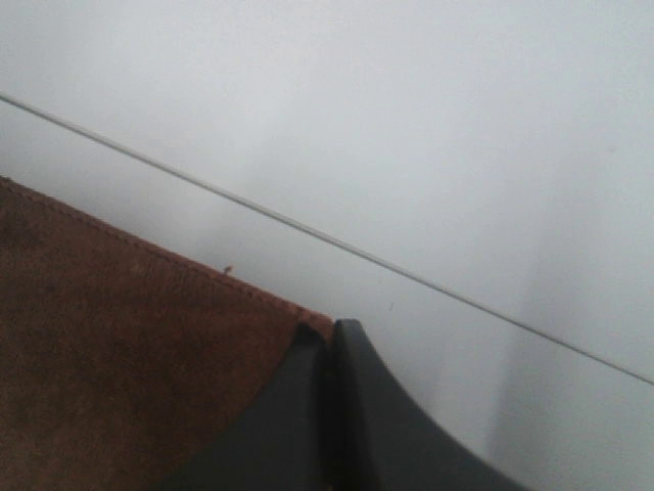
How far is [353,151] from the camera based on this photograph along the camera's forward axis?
0.918 feet

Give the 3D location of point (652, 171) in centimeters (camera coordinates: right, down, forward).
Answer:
(18.8, -3.3, 29.8)

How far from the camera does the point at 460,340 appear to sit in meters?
0.246

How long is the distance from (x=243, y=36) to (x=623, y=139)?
231mm

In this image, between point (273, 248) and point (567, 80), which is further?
point (567, 80)

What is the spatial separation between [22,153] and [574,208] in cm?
28.9

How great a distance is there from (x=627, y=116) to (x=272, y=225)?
226mm

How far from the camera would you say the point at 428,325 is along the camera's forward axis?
24.7cm

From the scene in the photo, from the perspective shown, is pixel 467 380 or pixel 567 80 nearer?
pixel 467 380

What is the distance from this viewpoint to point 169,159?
26.5 centimetres

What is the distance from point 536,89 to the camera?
1.021 feet

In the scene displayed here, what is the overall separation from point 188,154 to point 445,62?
0.162m

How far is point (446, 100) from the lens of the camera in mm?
300

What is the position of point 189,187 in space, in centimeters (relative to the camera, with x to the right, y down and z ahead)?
(-7.0, -2.0, 26.0)

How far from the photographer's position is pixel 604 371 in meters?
0.247

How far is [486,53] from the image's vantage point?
0.317 meters

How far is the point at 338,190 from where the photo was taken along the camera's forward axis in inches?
10.63

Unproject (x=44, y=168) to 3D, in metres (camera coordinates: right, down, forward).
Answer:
(-0.140, -0.030, 0.256)

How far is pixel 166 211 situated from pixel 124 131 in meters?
0.052

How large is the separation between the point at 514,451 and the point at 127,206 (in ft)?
0.698
